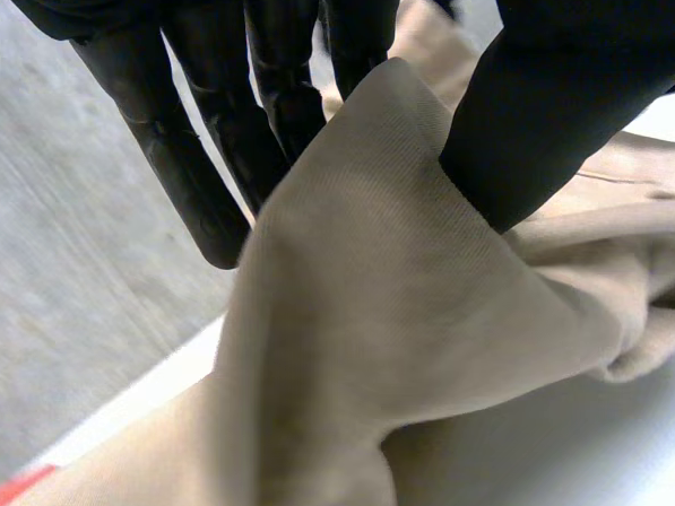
Operator: What's the depth of the spot at pixel [85, 273] in this frame in inches?
Robot: Looks like 24.2 in.
Operator: Is the spot at pixel [103, 164] at less than 20 in from the camera? (Y/N)
Robot: N
Operator: Could you estimate how far the spot at pixel [70, 102] is from the camera in inches?
Robot: Around 23.8 in.
Operator: What's the depth to the spot at pixel [1, 195] in inches?
Robot: Depth: 22.2 in.
Operator: The spot at pixel [11, 75] to the spot at pixel [85, 273], how far in inches?
Robot: I get 10.5 in.
Operator: So how far away from us is the spot at pixel [11, 75] in this picture in inches?
Robot: Depth: 22.5 in.
Operator: Work out how far the spot at pixel [88, 403] is from the camera's viewpoint. I need it in inches.
Robot: Looks like 24.3 in.
